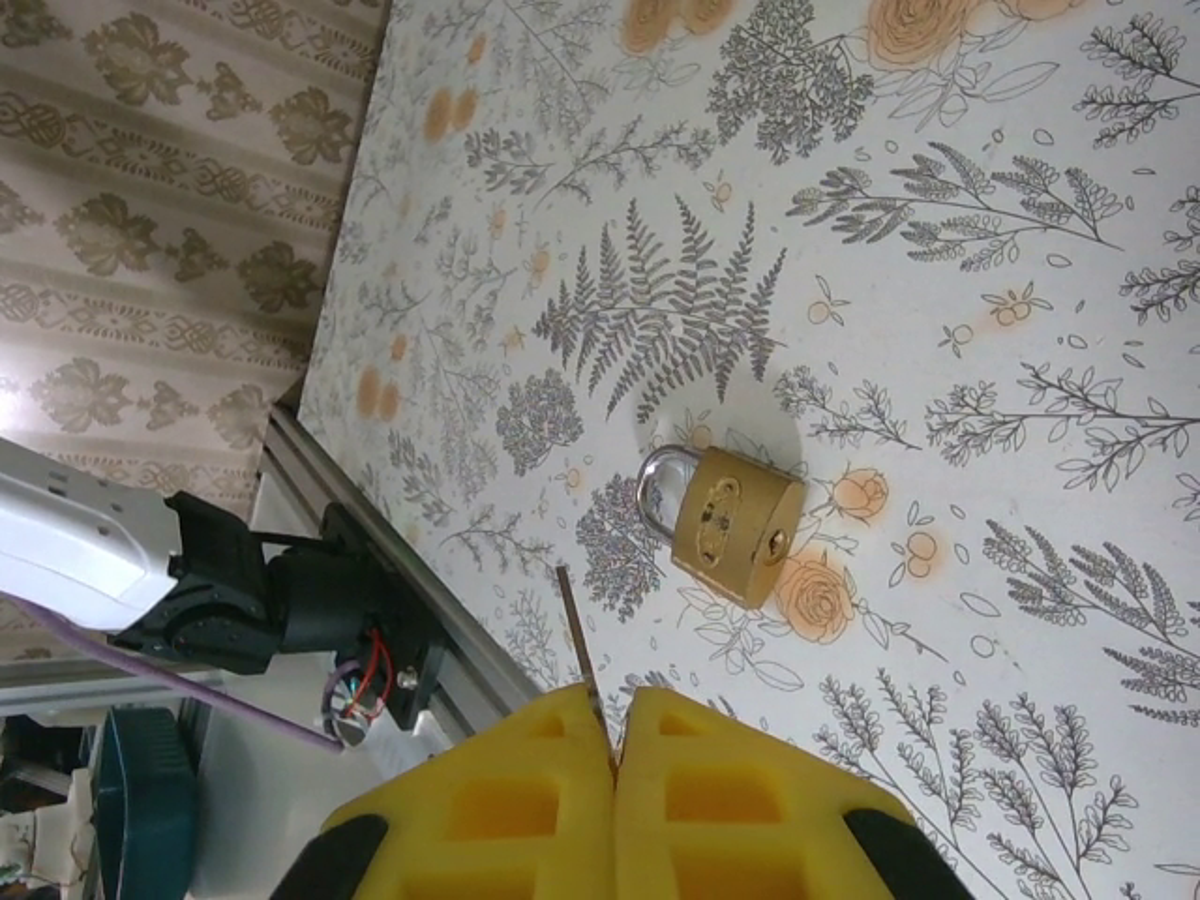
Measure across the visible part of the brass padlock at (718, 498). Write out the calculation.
Physical size ≈ 4.7 cm
Opposite edges: (688, 573), (737, 455)
Size in the image = √((737 − 688)² + (573 − 455)²) = 128 px
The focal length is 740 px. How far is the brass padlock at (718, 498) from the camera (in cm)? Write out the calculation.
Depth = focal length × physical size ÷ size in the image = 740 × 4.7 ÷ 128 = 27.2 cm
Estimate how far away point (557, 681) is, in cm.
34.4
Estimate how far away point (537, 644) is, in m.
0.360
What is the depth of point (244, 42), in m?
0.617
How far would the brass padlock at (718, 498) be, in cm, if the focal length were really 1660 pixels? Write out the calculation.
Depth = focal length × physical size ÷ size in the image = 1660 × 4.7 ÷ 128 = 61.0 cm
